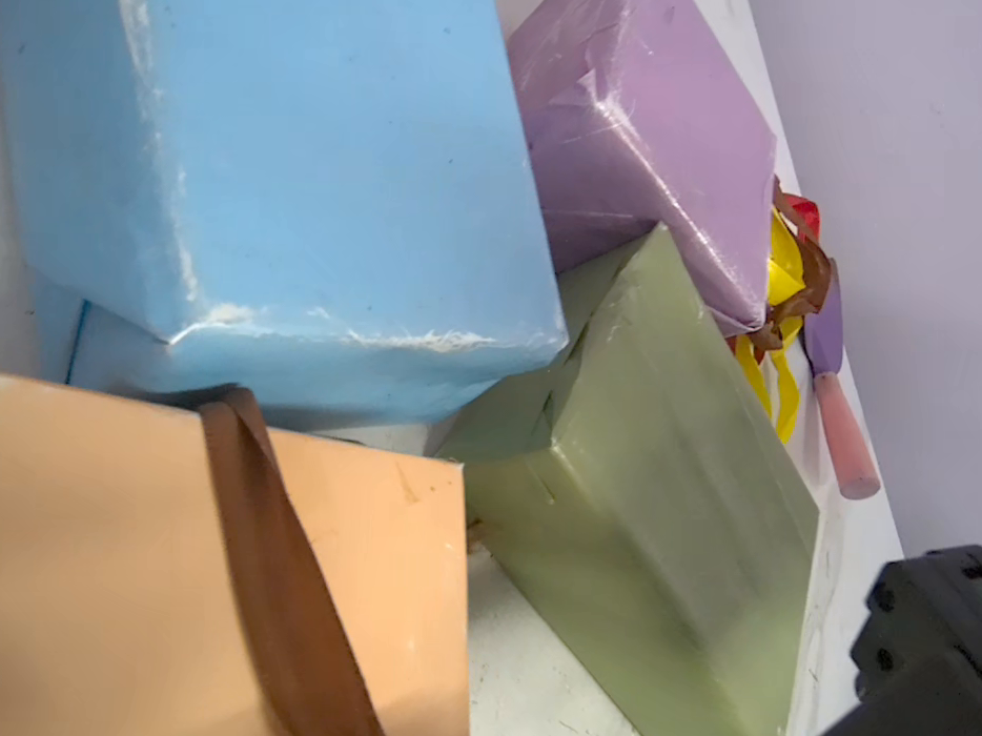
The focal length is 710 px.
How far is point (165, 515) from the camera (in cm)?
14.0
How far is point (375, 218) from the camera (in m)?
0.17
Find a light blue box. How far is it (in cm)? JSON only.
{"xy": [282, 222], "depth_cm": 15.5}
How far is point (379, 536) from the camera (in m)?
0.17
